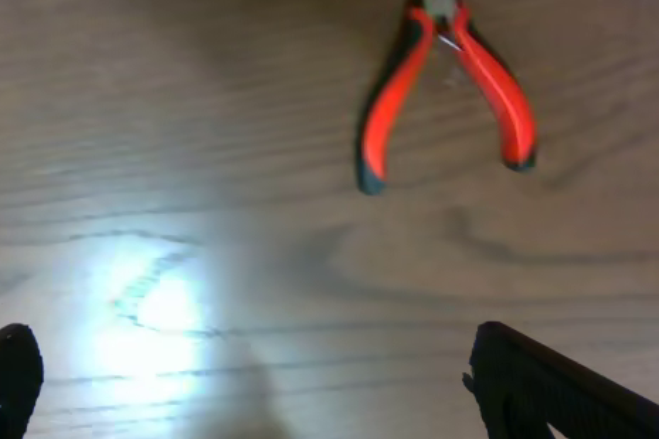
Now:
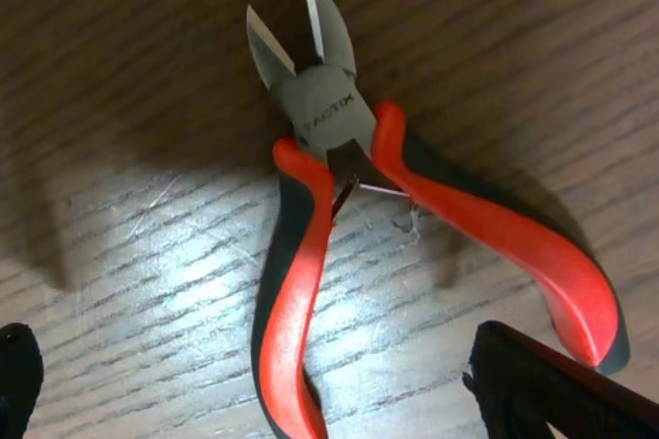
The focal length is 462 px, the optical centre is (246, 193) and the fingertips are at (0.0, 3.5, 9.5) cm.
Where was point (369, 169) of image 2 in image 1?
[447, 32]
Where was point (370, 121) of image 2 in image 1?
[455, 8]
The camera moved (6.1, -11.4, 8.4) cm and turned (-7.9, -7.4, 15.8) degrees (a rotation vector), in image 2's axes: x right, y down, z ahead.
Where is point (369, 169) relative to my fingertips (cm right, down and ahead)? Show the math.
Match in image 1: (447, 32)
Lens distortion: small
Without the rotation = (447, 32) rotated by (7.9, 7.4, -15.8) degrees = (470, -122)
Shift in y = -122 - 169 = -291 px
Pixels from centre = -122 - 193 = -315 px
Depth = (focal length * move down - pixels from centre * move ahead) / shift = (462 * (-11.4) - (-315) * 8.4) / (-291) = (-5266.8 - (-2646)) / (-291) = -2620.8 / (-291) = 9.0 cm
Right of the camera = (x - centre x) * depth / focal length = (369 - 246) * 9.0 / 462 = 2.4 cm
Down from the camera = (y - centre y) * depth / focal length = (169 - 193) * 9.0 / 462 = -0.5 cm
From the fingertips = (right, down, depth) - fingertips = (2.4, -0.5, 9.0) - (0.0, 3.5, 9.5) = (2.4, -4.0, -0.5) cm
Between the fingers? no
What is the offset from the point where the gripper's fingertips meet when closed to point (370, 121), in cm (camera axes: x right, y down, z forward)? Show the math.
Match in image 1: (455, 8)
Lens distortion: small
Without the rotation = (455, 8) rotated by (7.9, 7.4, -15.8) degrees = (473, -154)
Shift in y = -154 - 121 = -275 px
Pixels from centre = -154 - 193 = -347 px
Depth = (focal length * move down - pixels from centre * move ahead) / shift = (462 * (-11.4) - (-347) * 8.4) / (-275) = (-5266.8 - (-2914.8)) / (-275) = -2352 / (-275) = 8.6 cm
Right of the camera = (x - centre x) * depth / focal length = (370 - 246) * 8.6 / 462 = 2.3 cm
Down from the camera = (y - centre y) * depth / focal length = (121 - 193) * 8.6 / 462 = -1.3 cm
From the fingertips = (right, down, depth) - fingertips = (2.3, -1.3, 8.6) - (0.0, 3.5, 9.5) = (2.3, -4.8, -0.9) cm
Between the fingers? no
